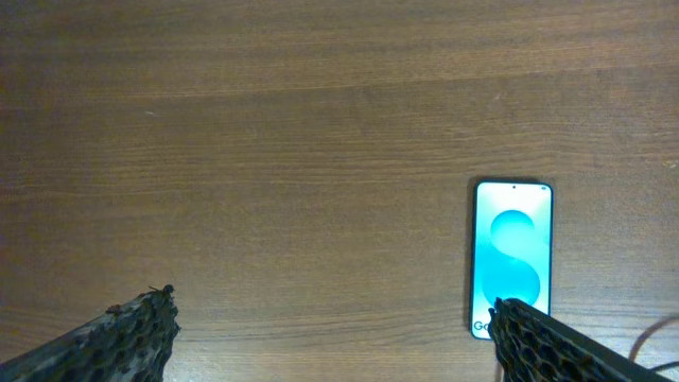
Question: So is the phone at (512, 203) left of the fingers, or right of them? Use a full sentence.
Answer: To center on the phone at (512, 203), the arm must translate right.

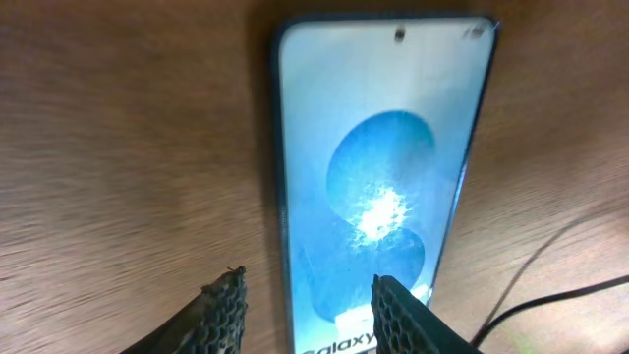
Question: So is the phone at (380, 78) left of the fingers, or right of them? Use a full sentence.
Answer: To center on the phone at (380, 78), the arm must translate right.

